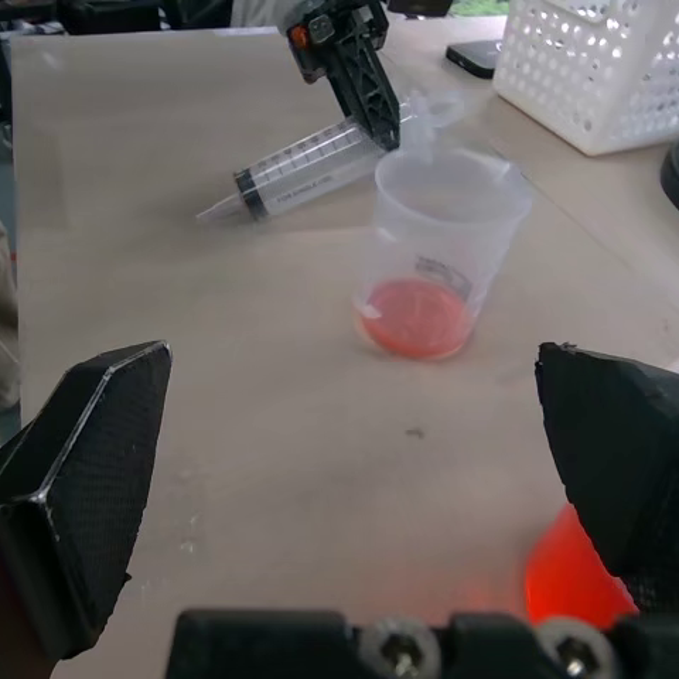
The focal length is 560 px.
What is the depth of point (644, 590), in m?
0.071
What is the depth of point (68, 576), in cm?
6.5
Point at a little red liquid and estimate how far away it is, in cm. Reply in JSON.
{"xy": [418, 314], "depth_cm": 28.9}
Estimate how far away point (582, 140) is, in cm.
44.4
